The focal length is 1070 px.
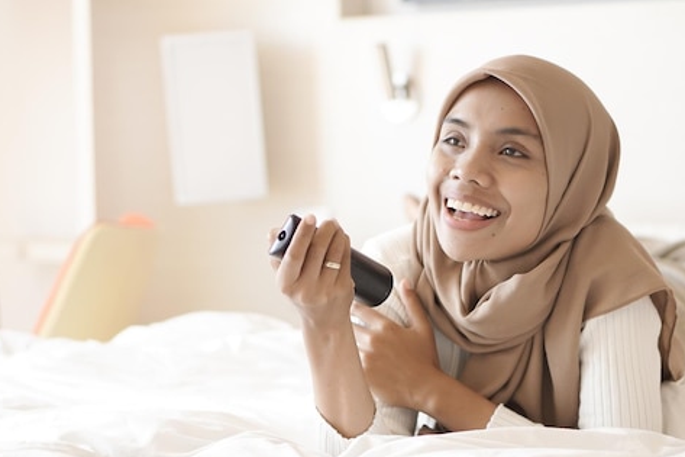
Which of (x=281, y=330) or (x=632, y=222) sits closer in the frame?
(x=281, y=330)

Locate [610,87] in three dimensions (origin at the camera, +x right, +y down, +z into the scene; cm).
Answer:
(78, -41, 311)

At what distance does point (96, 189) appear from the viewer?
12.3 feet

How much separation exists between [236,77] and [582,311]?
2.13m

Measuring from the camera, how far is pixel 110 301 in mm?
3007

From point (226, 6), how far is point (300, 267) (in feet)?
8.05

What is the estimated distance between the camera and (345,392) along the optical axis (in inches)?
61.7

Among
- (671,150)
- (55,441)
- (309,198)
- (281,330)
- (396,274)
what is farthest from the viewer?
(309,198)

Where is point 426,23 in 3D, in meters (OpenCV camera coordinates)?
(0.26, -0.64, 3.34)

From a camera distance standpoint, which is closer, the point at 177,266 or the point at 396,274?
the point at 396,274

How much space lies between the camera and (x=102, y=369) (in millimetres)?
2081

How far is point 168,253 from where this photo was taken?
3.84 m

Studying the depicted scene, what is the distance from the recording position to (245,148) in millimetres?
3517

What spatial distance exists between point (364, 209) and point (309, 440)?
1.86 meters

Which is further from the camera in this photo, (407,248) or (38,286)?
(38,286)

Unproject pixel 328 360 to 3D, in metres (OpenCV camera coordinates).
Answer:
(-0.02, 0.19, 1.56)

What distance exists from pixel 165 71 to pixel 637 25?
4.96ft

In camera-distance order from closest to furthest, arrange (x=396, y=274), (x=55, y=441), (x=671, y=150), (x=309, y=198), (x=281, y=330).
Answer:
(x=55, y=441)
(x=396, y=274)
(x=281, y=330)
(x=671, y=150)
(x=309, y=198)

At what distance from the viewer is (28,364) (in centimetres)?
206

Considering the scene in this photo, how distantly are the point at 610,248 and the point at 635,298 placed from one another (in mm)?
115

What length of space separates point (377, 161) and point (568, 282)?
1.89 metres

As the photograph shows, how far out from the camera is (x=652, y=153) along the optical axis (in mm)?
3087

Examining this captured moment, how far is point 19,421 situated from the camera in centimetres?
162
